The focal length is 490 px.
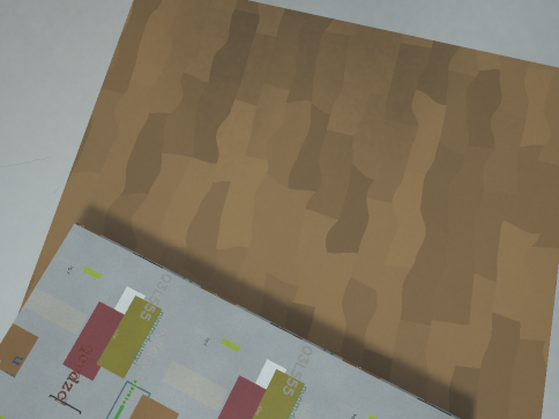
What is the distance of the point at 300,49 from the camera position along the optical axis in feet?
0.93

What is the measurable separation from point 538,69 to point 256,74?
0.522 feet

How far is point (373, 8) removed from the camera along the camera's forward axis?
292 mm

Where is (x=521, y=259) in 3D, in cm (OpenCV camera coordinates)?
(12.4, 2.6, 25.3)

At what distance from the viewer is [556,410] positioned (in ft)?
0.77

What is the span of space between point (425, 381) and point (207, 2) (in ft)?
0.79

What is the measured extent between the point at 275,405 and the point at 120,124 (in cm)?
16.8

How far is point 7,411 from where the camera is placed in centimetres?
21.4

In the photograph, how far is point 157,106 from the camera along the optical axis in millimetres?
273

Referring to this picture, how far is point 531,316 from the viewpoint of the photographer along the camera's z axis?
245 mm

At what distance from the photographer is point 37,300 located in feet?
0.75

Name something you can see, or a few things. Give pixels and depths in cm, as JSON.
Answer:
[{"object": "book", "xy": [183, 399], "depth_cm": 21.7}]

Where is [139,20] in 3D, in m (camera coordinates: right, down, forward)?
(-0.081, -0.109, 0.288)

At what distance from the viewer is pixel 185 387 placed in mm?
218
